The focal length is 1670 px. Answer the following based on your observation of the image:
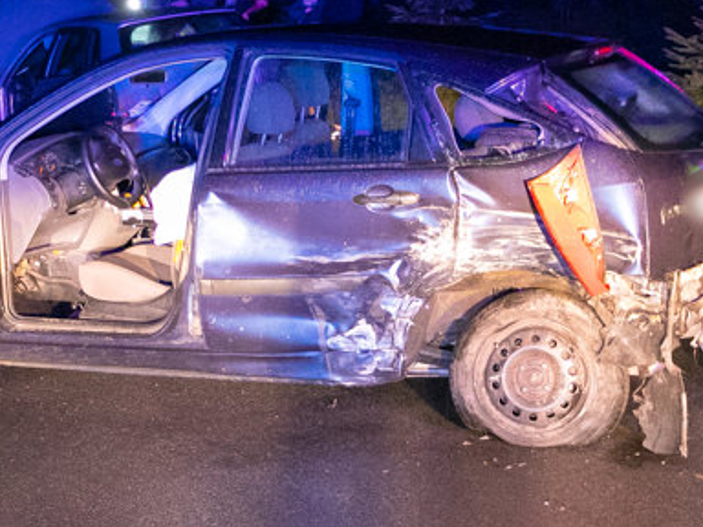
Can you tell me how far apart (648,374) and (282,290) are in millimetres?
1428

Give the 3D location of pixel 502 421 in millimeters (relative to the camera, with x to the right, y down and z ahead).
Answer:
(575, 604, 6468)

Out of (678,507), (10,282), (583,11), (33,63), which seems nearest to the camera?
(678,507)

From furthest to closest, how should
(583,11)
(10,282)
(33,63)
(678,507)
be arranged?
1. (583,11)
2. (33,63)
3. (10,282)
4. (678,507)

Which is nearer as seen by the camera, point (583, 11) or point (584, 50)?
point (584, 50)

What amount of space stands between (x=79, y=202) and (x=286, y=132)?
1.37 metres

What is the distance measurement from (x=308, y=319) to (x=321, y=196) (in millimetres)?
482

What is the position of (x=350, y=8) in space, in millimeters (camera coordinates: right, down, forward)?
(-10, -2649, 17345)

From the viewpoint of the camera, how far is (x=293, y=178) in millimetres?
6582

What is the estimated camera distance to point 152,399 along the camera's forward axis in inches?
287

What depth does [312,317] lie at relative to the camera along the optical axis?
6.55 m

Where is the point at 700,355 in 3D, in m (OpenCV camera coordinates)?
(1.67, 0.44, 8.19)

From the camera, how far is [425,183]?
641cm

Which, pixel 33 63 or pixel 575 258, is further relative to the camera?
pixel 33 63

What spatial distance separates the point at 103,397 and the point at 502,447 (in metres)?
1.82

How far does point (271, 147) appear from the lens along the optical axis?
667 cm

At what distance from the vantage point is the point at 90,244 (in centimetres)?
751

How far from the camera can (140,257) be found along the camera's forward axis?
759 centimetres

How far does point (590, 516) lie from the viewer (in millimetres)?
5788

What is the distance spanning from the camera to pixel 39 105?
22.9 feet

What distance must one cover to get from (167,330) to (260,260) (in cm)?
50

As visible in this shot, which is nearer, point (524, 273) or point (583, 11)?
point (524, 273)

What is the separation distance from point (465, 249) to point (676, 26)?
76.9 feet
